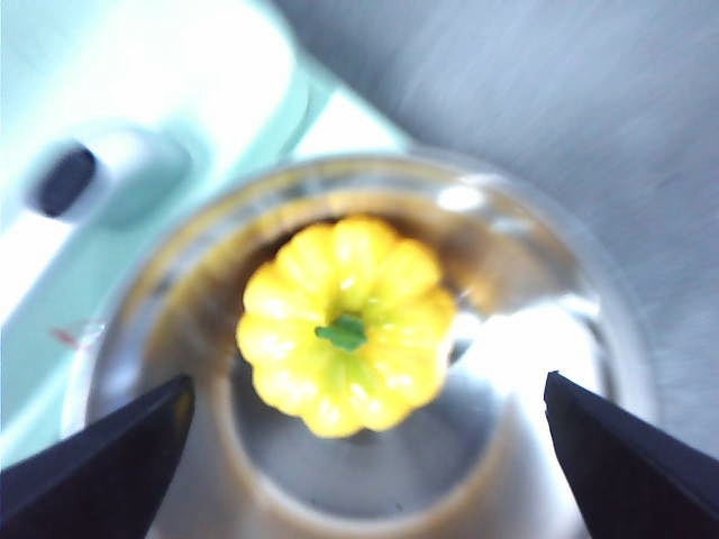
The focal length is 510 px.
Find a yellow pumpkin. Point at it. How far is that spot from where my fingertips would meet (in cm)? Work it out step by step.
Where the fingertips would meet: at (372, 389), depth ≈ 12.3 cm
Yellow pumpkin: at (345, 326), depth ≈ 16.7 cm
Ahead = object depth − fingertip depth = 16.7 − 12.3 = 4.4 cm
Right of the fingertips ≈ -0.9 cm
Down from the fingertips ≈ -1.0 cm
Total distance = √(ahead² + right² + down²) = √(4.4² + (-0.9)² + (-1.0)²) = 4.6 cm
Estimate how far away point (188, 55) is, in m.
0.186
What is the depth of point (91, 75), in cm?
18.6
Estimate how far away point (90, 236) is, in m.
0.173
